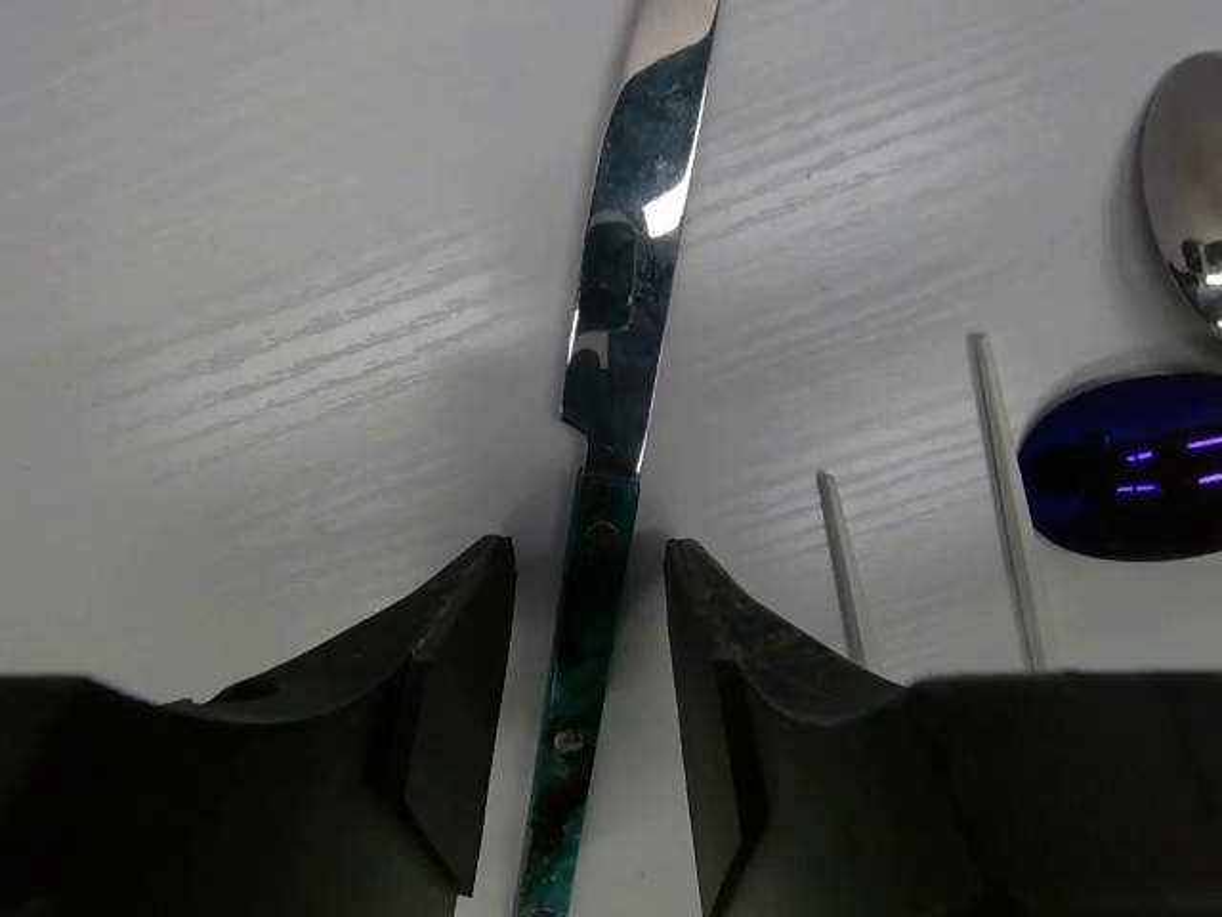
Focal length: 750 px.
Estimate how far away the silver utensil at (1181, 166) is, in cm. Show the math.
True size ~ 4.2 cm
Edge pixels: (1181, 63), (1181, 291)
Size in the image = 291 - 63 = 228 px
Depth = focal length * true size / size in the image = 750 * 4.2 / 228 = 13.8 cm
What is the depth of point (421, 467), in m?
0.15
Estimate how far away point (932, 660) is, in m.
0.17
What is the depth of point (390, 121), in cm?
13.3
